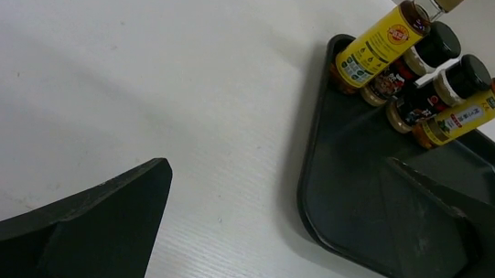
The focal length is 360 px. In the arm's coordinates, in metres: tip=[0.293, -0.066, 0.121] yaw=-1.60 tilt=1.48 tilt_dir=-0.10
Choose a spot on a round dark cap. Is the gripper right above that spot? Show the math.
Round dark cap: at (468, 76)
Going straight down, the gripper lands at: (178, 231)
Gap right in the image ≈ 0.213 m
Gap up in the image ≈ 0.151 m
Image right, in the arm's axes = (cos(yaw), sin(yaw)) = (cos(-1.60), sin(-1.60)) = (-0.029, -1.000)
Image up, in the arm's axes = (-sin(yaw), cos(yaw)) = (1.000, -0.029)
Move = gap right · image right + gap up · image up = 0.213 · (-0.029, -1.000) + 0.151 · (1.000, -0.029) = (0.145, -0.217) m
Target = tip + move = (0.293, -0.066) + (0.145, -0.217) = (0.438, -0.283) m
Length of the move = √(0.145² + (-0.217)²) = 0.261 m
Lined up (within 0.02 m)? 0.261 ≥ 0.02, so no
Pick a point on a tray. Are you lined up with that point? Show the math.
Tray: at (352, 139)
Going straight down, the gripper lands at: (178, 231)
Gap right in the image ≈ 0.158 m
Gap up in the image ≈ 0.117 m
Image right, in the arm's axes = (cos(yaw), sin(yaw)) = (cos(-1.60), sin(-1.60)) = (-0.029, -1.000)
Image up, in the arm's axes = (-sin(yaw), cos(yaw)) = (1.000, -0.029)
Move = gap right · image right + gap up · image up = 0.158 · (-0.029, -1.000) + 0.117 · (1.000, -0.029) = (0.112, -0.161) m
Target = tip + move = (0.293, -0.066) + (0.112, -0.161) = (0.405, -0.227) m
Length of the move = √(0.112² + (-0.161)²) = 0.196 m
Lined up (within 0.02 m)? 0.196 ≥ 0.02, so no
